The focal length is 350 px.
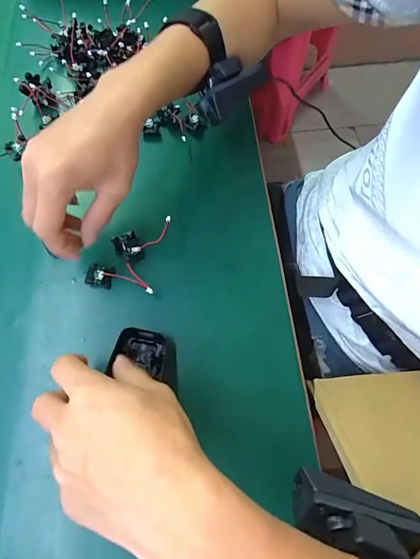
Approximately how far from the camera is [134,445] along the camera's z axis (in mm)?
199

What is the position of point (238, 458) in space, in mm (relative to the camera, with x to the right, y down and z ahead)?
(21, 138, 305)

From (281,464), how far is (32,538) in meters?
0.19

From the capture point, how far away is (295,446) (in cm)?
30.9

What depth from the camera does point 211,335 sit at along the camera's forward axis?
0.35 m

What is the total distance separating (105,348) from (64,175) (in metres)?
0.16

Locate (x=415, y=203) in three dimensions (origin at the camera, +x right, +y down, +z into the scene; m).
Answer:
(0.179, -0.069, 0.315)

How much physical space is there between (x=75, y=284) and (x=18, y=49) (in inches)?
12.34

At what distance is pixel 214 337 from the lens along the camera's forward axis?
347 mm

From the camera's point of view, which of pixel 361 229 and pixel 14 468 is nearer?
pixel 14 468

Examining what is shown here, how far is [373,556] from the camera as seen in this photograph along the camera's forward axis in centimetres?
20.6

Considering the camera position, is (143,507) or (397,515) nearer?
(143,507)

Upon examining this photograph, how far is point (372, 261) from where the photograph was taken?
1.248ft

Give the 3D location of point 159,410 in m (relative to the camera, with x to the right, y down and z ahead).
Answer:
(-0.030, 0.074, 0.218)

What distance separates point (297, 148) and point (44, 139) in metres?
1.10

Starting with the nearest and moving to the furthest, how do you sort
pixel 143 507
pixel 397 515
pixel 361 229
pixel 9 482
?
pixel 143 507, pixel 397 515, pixel 9 482, pixel 361 229

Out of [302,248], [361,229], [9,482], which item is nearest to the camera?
[9,482]

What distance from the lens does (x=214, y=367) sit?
34.0cm

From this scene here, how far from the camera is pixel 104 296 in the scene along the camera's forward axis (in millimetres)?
338

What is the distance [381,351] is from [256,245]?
0.20 metres

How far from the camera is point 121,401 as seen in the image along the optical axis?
0.701ft

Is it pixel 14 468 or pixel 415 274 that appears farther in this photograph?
pixel 415 274
